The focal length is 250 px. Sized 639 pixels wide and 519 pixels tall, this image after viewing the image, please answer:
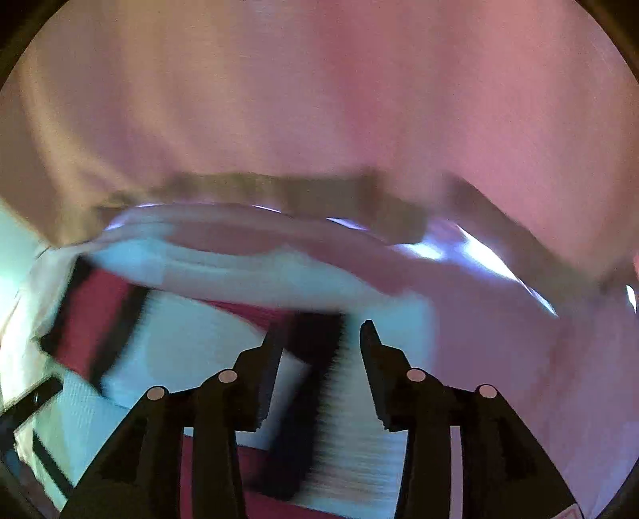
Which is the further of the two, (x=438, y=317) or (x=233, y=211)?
(x=233, y=211)

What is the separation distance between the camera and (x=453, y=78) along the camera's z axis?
8.7cm

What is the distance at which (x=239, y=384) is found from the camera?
74 mm

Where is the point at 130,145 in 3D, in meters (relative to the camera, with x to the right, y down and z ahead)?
(-0.191, -0.123, 0.168)

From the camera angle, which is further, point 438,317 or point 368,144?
point 438,317

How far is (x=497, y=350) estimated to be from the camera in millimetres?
163

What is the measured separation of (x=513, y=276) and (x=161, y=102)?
1.196 ft

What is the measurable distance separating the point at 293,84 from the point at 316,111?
2.6cm

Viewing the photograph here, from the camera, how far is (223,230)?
0.852ft

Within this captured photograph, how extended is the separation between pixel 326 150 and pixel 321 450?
216 millimetres

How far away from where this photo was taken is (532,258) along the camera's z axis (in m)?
0.155

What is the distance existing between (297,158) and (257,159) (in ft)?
0.113

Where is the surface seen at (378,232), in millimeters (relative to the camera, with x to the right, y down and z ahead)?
(53, -32, 220)

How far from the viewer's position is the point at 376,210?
20.1cm

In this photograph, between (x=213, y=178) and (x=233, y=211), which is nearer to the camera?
(x=213, y=178)

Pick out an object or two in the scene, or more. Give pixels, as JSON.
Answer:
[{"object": "blanket", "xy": [539, 379]}]

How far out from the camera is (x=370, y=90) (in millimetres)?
118

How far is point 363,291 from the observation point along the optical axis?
20.9 cm
